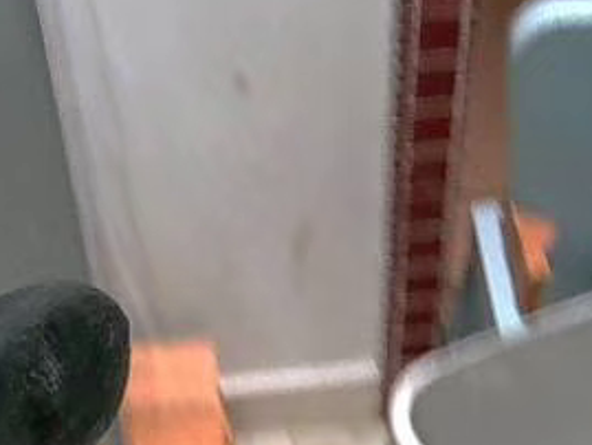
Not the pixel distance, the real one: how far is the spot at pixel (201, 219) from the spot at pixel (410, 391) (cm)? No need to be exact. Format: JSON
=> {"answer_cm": 41}
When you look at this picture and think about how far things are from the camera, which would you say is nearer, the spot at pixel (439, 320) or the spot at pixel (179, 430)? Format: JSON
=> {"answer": "spot at pixel (179, 430)"}
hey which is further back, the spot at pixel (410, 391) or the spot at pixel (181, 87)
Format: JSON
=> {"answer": "spot at pixel (181, 87)"}
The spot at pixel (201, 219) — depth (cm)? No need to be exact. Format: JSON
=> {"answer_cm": 97}
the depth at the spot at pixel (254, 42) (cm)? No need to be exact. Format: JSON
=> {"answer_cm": 88}
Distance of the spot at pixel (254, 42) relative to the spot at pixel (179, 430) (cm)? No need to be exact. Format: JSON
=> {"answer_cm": 39}
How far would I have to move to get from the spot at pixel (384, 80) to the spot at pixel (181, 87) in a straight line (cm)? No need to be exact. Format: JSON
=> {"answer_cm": 21}
